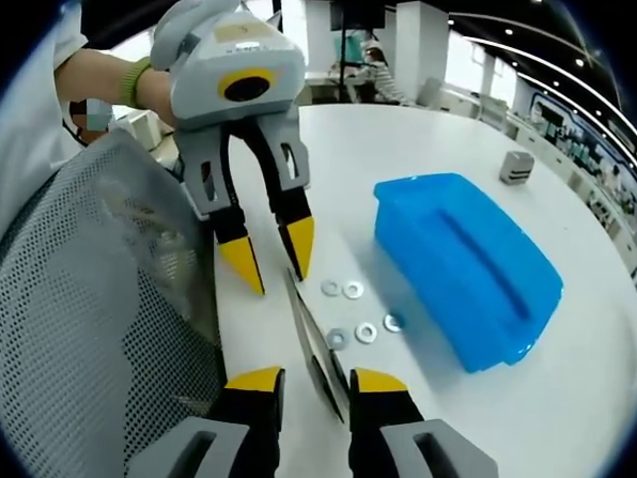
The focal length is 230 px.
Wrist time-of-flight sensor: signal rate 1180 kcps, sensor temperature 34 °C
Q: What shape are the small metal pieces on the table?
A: Flat rings
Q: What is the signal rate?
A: 1180 kcps
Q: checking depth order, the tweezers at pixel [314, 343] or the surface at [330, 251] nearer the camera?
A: tweezers at pixel [314, 343]
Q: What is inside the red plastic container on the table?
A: The plastic container on the table is blue, not red, and it looks empty.
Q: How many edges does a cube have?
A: Twelve edges
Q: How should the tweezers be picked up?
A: Grip them gently across both arms so they don't slip or bend.
